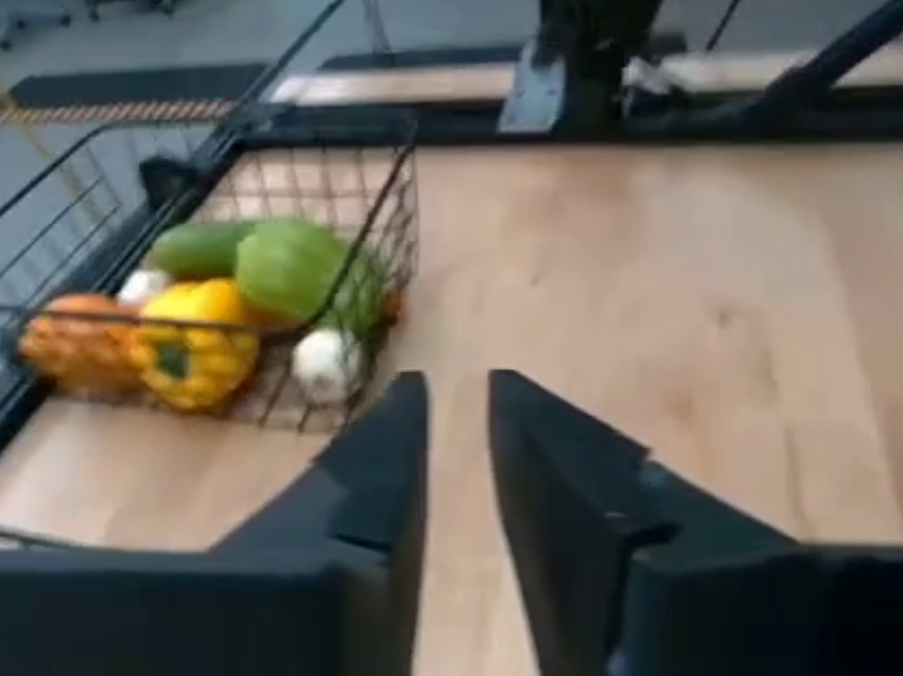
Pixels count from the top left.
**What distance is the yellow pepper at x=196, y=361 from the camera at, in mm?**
Close to 450 mm.

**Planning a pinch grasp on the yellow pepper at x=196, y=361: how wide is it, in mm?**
Maybe 81 mm.

